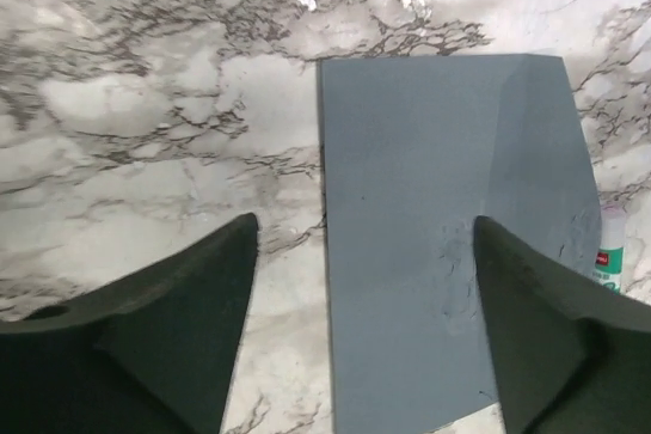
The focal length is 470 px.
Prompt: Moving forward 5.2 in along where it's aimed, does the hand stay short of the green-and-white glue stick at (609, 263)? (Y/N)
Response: N

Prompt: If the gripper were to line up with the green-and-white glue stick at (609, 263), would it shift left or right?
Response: right

